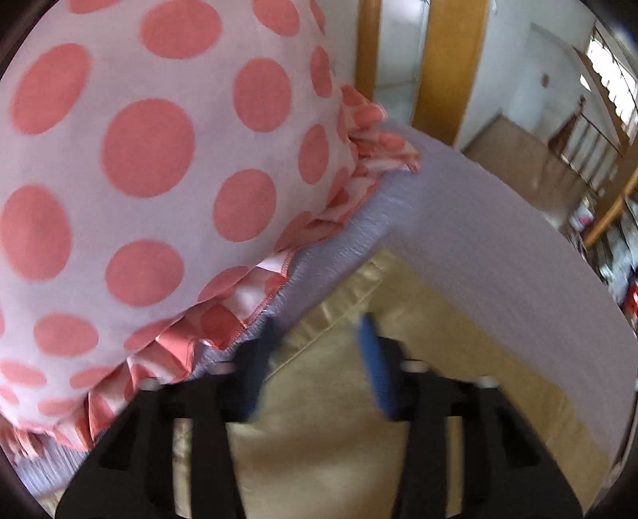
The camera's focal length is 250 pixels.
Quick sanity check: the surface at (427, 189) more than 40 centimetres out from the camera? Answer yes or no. no
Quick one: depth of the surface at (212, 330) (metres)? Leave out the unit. 0.132
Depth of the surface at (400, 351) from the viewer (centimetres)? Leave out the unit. 9.1
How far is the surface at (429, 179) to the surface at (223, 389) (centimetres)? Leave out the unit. 23.6
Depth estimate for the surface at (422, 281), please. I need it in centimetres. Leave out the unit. 15.5
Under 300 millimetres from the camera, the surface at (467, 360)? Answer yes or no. yes
